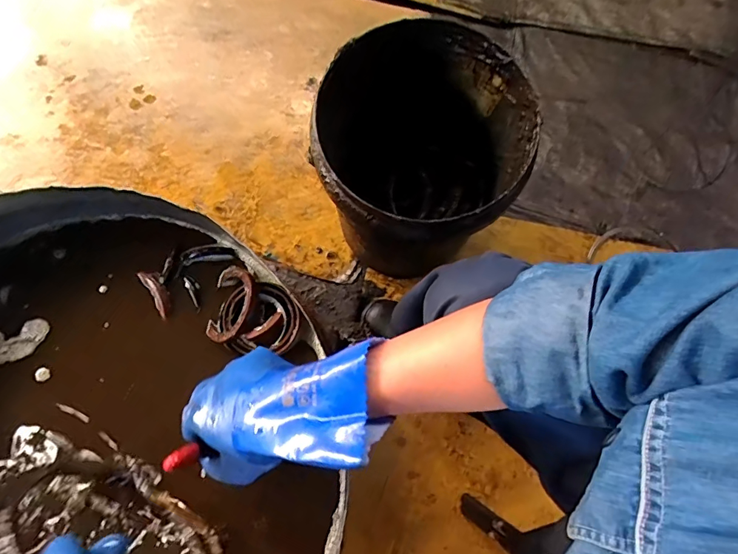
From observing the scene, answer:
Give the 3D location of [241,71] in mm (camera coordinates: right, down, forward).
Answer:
(-259, -417, 930)

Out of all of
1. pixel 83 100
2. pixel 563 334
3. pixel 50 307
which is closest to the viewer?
pixel 563 334

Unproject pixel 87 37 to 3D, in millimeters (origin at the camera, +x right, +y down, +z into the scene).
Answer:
(-612, -521, 998)

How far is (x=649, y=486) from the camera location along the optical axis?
0.811 ft

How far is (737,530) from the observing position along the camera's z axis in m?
0.210

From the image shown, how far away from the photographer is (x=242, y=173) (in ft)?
2.863

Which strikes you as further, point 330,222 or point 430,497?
point 330,222

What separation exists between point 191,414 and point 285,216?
0.524m

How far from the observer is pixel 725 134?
0.998 metres

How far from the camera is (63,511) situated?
18.89 inches

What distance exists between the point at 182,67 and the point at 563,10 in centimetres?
76.8

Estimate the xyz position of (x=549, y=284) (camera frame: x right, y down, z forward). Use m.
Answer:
(0.129, 0.005, 0.327)

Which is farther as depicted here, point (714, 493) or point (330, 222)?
point (330, 222)

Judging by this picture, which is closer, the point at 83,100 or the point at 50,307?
the point at 50,307

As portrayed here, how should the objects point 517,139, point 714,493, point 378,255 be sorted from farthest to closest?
point 378,255, point 517,139, point 714,493

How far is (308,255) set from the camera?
2.746ft

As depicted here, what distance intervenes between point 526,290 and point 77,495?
49.9cm

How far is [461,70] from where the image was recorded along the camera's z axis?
62.7 centimetres

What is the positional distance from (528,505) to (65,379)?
0.710 m

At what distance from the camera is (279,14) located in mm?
951

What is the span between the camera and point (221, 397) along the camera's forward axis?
369mm

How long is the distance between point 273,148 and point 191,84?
23.5 centimetres

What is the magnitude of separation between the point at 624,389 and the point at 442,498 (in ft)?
1.863
